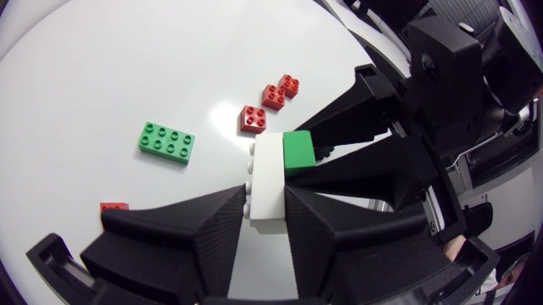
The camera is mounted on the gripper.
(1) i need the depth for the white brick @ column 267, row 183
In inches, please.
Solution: 4.6
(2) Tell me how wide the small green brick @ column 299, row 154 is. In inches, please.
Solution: 0.8
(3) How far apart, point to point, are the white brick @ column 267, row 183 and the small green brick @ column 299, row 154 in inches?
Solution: 1.1
